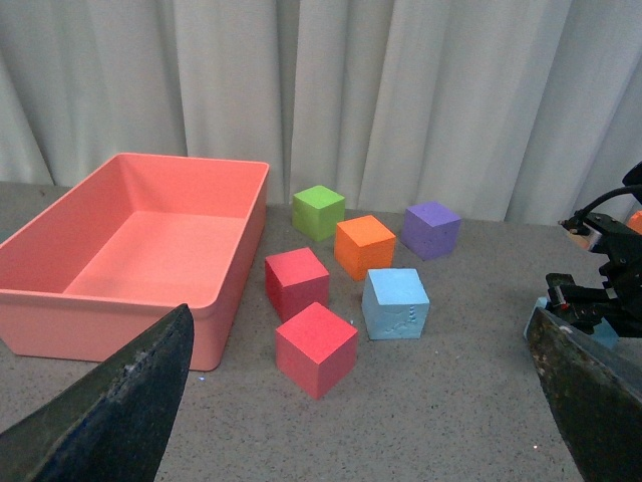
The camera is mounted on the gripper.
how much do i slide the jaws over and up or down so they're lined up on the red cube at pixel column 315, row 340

Shift it 1.5 centimetres left and 20.1 centimetres down.

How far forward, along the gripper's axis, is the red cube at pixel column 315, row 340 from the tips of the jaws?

About 20.6 centimetres.

